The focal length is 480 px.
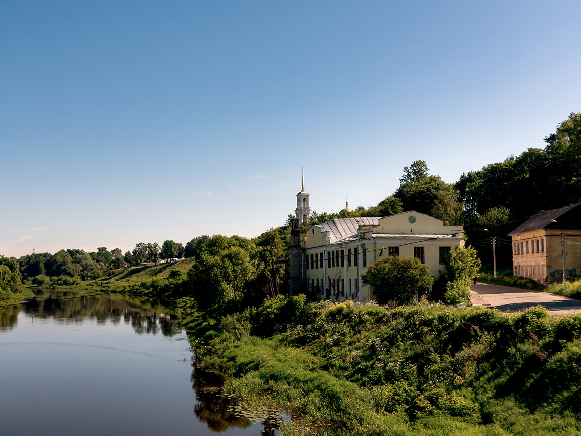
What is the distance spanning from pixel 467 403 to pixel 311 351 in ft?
45.9

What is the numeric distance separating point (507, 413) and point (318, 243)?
115 ft

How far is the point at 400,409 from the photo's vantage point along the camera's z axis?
19.6 m

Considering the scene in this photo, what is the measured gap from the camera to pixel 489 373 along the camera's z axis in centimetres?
1913

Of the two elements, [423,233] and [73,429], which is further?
[423,233]

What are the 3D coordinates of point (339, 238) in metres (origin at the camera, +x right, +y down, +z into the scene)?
(4.98, 2.12, 48.99)

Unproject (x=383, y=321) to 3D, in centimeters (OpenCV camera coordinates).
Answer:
(568, 633, 2912)

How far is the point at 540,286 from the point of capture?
47028 mm

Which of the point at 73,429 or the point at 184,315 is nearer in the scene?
the point at 73,429

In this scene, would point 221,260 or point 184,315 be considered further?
point 184,315

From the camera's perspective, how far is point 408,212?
134 feet

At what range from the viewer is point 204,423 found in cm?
2390

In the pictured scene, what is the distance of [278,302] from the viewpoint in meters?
44.2

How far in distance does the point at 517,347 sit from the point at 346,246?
2471 cm

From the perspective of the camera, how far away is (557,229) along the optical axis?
4830 cm

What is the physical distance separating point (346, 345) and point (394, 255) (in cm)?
1245

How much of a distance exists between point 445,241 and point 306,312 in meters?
13.3

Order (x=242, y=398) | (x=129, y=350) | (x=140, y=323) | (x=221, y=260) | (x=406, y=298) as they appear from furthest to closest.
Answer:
(x=140, y=323)
(x=221, y=260)
(x=129, y=350)
(x=406, y=298)
(x=242, y=398)

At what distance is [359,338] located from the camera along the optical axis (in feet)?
94.1

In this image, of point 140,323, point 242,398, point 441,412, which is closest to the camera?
point 441,412

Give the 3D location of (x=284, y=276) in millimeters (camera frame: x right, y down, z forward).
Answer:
(-754, 7225, 58152)

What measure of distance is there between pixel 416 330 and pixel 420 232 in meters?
17.3

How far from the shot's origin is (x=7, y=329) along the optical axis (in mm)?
59804
